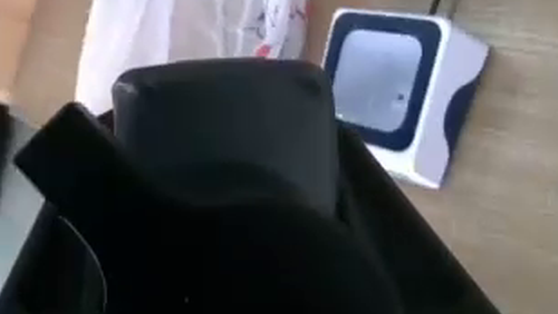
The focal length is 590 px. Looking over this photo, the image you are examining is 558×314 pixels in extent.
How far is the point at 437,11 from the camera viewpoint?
0.495 metres

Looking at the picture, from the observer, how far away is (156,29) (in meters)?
0.634

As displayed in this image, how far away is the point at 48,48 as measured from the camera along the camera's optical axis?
85.4 centimetres

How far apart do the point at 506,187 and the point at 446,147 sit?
0.046m

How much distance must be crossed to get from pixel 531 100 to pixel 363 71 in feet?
0.364

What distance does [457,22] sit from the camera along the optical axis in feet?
1.591

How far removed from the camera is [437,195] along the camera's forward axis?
18.23 inches

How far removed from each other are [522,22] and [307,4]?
17.3 centimetres

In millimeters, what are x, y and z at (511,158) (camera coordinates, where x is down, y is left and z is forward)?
(1, -153, 440)

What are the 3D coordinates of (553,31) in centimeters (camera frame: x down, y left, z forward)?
(-8.4, -18.0, 44.4)

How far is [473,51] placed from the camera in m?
0.439

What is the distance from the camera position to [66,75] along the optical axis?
80.6 centimetres

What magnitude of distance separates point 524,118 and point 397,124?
0.281ft

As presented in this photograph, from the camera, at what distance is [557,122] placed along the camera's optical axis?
0.429 metres

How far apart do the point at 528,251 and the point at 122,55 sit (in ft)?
1.343

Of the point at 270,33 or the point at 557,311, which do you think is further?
the point at 270,33

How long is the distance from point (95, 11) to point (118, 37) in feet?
0.118

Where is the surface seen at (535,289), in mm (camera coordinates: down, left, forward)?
(84, -158, 413)

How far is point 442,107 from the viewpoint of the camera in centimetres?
42.8
